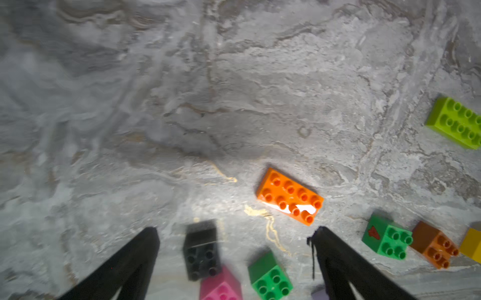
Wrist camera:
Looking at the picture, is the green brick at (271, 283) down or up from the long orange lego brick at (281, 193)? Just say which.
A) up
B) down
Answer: B
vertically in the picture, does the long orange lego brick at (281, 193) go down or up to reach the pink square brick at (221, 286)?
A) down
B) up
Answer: A
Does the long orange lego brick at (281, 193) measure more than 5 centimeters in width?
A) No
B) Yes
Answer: A
